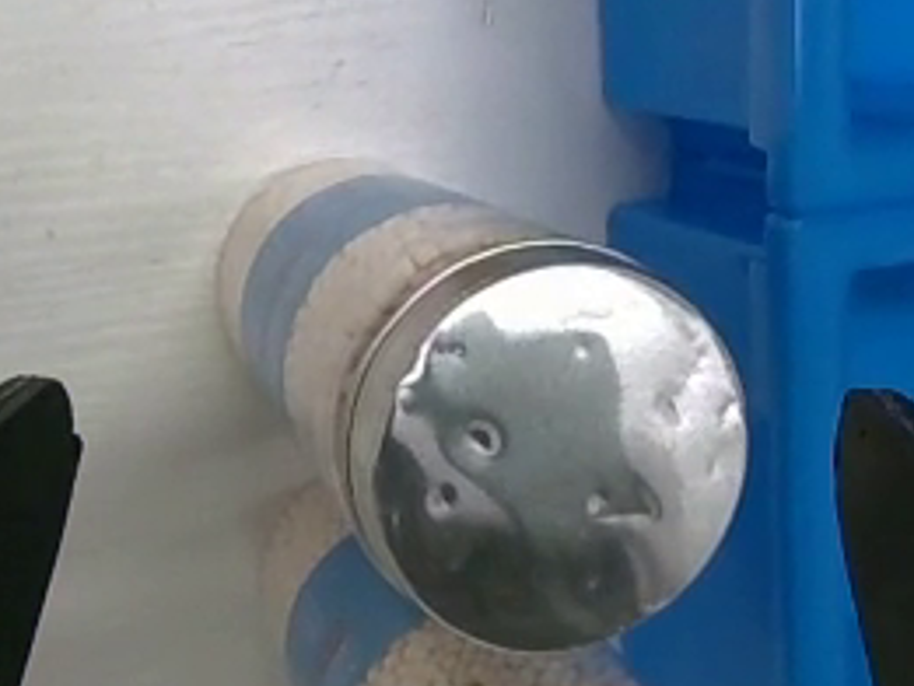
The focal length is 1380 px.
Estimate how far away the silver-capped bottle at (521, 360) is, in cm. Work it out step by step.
Real span ≈ 5.4 cm
Opposite edges: (329, 483), (651, 277)
Apparent span = √((651 − 329)² + (483 − 277)²) = 382 px
Distance from the camera = focal length × real span ÷ apparent span = 1380 × 5.4 ÷ 382 = 19.5 cm
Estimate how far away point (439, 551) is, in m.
0.187
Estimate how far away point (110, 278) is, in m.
0.312
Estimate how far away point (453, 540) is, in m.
0.187
